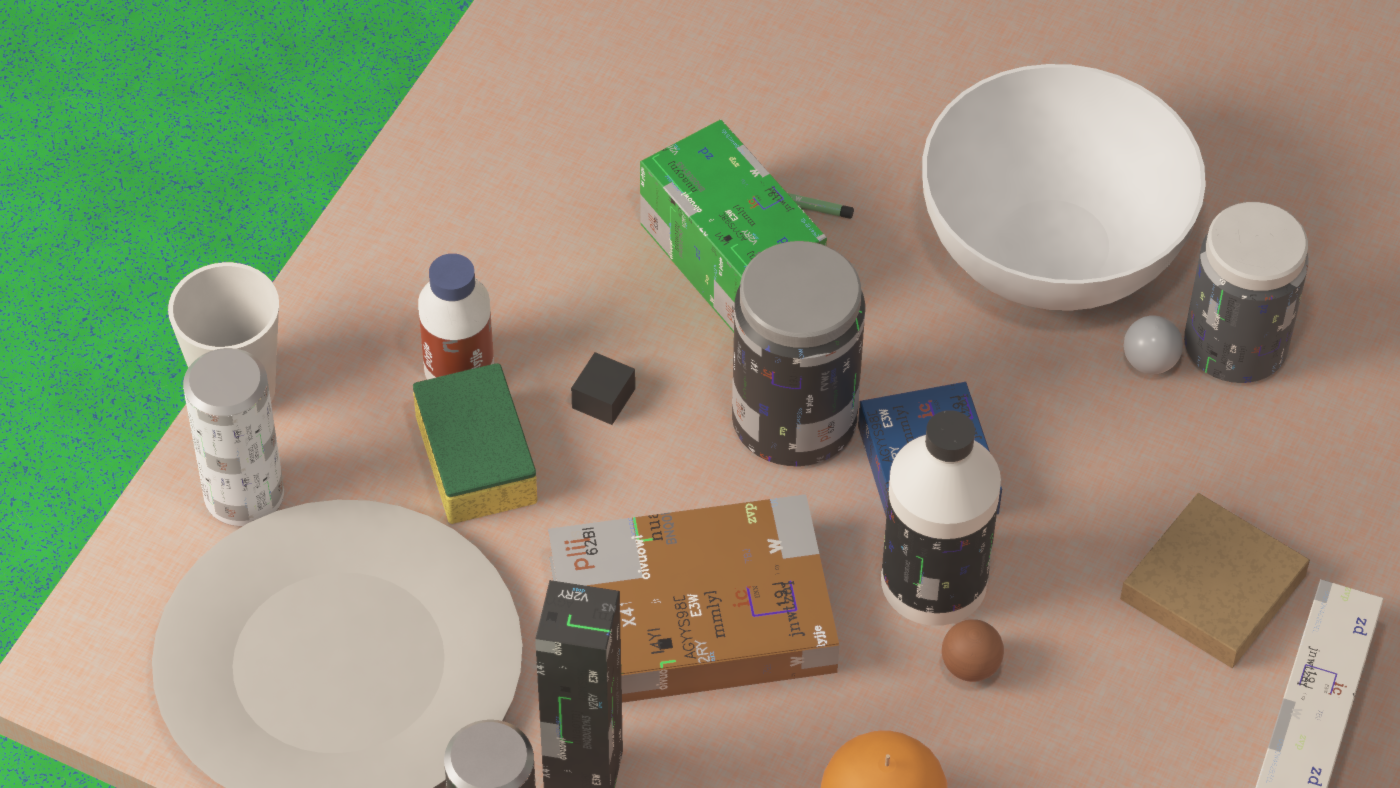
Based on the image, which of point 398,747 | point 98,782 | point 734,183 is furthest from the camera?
point 98,782

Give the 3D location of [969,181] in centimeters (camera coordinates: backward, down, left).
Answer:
(-253.2, -14.9, -18.8)

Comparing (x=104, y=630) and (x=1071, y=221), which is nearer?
(x=104, y=630)

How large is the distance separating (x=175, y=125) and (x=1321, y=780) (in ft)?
5.442

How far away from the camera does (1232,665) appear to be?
2.325 meters

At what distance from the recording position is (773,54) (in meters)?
2.631

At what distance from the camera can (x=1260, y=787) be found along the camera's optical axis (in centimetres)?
223.2

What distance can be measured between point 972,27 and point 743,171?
0.268 m

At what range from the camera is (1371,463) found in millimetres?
2424

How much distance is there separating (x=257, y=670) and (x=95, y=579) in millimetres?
132

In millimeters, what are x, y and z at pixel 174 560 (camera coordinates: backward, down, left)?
(-2371, 109, 344)

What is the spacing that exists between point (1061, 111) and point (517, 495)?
0.485m

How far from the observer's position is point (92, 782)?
3.109m

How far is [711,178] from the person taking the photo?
2471 mm

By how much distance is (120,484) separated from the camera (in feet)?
10.793

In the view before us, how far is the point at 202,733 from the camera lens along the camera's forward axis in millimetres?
2281

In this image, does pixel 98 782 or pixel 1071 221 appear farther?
pixel 98 782
